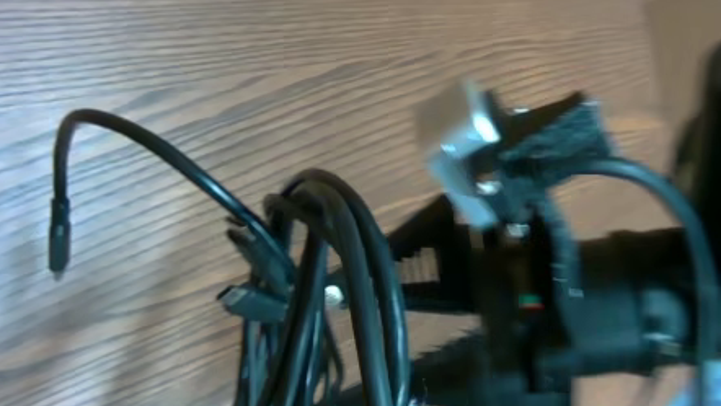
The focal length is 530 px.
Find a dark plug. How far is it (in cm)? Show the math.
Pixel: (56, 214)
Opposite edges: (59, 199), (59, 278)
Span in pixels = 278 − 199 = 79 px
True span ≈ 4.3 cm
Distance = focal length × true span / span in pixels = 530 × 4.3 / 79 = 28.8 cm
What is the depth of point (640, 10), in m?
0.81
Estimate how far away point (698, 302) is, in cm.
18.9
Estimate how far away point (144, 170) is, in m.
0.32
